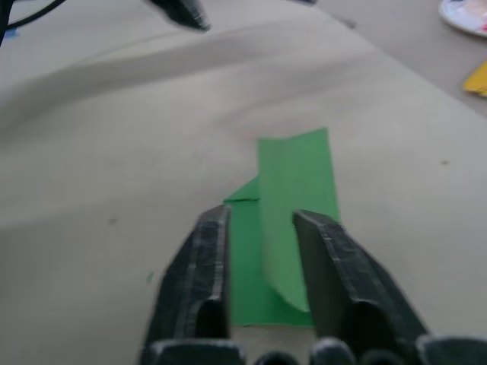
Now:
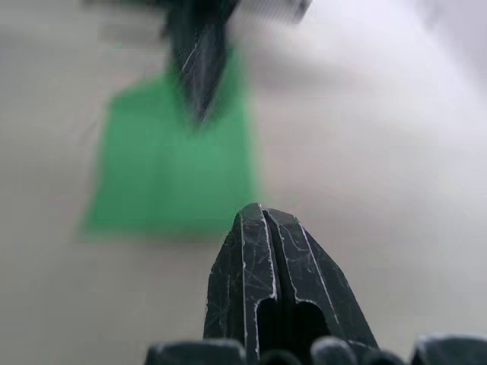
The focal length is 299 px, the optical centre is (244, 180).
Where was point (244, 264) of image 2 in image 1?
on the gripper
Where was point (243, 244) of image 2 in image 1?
on the gripper
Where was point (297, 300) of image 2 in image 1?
on the gripper
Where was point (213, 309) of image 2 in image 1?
on the gripper
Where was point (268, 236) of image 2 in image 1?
on the gripper
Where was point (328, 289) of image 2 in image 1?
on the gripper
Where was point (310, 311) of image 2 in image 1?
on the gripper
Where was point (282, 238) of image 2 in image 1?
on the gripper
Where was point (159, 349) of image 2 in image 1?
on the gripper
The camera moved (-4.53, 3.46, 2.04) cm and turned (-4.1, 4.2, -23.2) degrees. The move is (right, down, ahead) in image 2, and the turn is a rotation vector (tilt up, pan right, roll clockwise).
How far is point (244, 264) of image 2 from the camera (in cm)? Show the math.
Same point in image 1: it moves with the camera, so can't triangulate
Estimated depth ≈ 6.3 cm
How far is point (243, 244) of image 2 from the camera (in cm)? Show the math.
Same point in image 1: it moves with the camera, so can't triangulate
Estimated depth ≈ 6.8 cm
